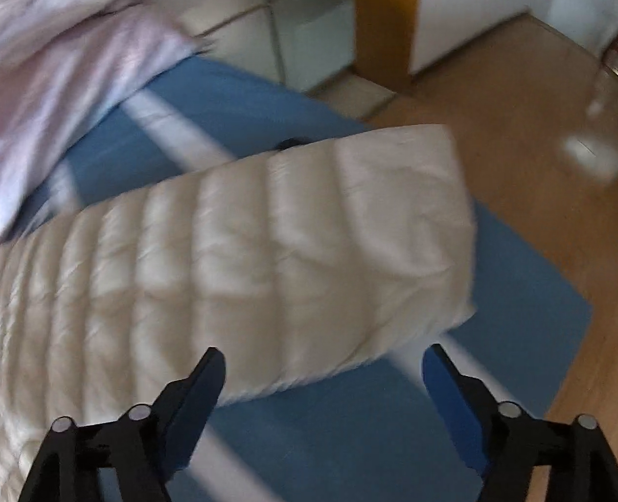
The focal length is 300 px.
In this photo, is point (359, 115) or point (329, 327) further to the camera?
point (359, 115)

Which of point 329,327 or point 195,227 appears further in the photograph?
point 195,227

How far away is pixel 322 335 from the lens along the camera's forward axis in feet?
0.45

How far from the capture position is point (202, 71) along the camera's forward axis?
0.30 m

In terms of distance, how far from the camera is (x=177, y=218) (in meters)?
0.18

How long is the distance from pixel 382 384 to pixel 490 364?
0.215 feet

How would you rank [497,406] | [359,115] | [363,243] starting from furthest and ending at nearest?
[359,115], [363,243], [497,406]

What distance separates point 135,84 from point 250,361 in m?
0.38

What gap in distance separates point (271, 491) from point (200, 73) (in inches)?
15.68

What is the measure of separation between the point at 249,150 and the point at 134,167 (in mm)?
118

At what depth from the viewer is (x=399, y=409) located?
0.14 meters

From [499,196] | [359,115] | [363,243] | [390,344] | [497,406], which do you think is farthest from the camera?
[359,115]

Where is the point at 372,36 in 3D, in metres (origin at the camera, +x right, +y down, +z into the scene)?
(0.268, -0.964, 1.082)

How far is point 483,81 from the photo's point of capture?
128.5 cm

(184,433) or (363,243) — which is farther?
(363,243)

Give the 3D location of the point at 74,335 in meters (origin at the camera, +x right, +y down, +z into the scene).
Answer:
(-0.154, 0.052, 0.148)

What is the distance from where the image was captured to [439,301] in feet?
0.45

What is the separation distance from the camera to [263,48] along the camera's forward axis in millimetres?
941

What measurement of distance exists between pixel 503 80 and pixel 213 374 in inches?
77.60

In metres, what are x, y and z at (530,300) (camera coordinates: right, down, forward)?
(0.140, 0.029, 0.153)

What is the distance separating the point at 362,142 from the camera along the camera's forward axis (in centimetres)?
17.9

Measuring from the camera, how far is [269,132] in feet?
0.75

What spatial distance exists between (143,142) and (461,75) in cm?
169.5
